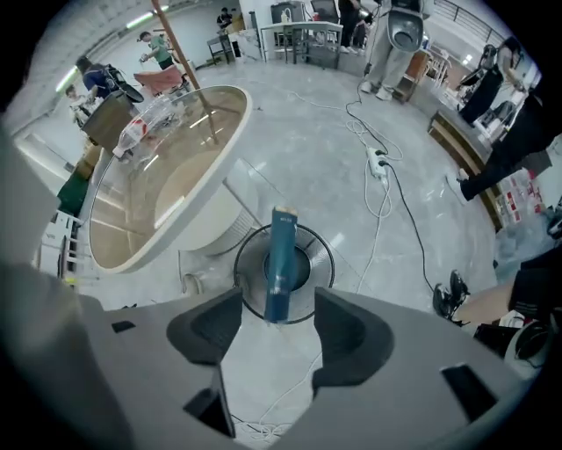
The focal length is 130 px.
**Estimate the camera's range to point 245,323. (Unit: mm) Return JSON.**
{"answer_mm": 471}

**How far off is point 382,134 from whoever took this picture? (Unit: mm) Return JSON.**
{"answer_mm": 743}

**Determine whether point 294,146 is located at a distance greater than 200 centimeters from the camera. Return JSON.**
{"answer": false}

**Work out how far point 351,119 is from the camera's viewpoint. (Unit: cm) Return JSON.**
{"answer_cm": 80.7}

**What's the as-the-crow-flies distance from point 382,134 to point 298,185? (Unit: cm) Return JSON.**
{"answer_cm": 84.3}

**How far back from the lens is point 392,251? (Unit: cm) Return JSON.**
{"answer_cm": 51.4}

